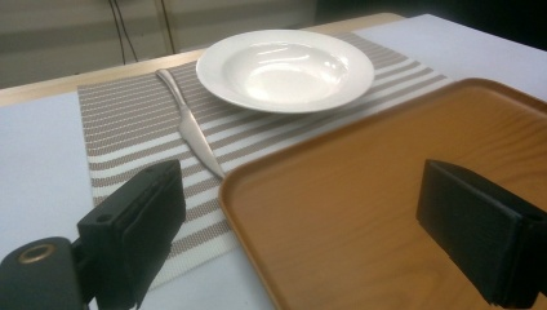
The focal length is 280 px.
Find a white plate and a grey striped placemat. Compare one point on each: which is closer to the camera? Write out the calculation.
White plate: pixel (281, 71), depth ≈ 38.0 cm
Grey striped placemat: pixel (128, 106), depth ≈ 32.6 cm
Compare the depths: 32.6 < 38.0
Closer to the camera: grey striped placemat
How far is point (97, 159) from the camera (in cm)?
26.0
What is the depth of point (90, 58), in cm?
119.2
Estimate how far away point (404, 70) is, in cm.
40.1
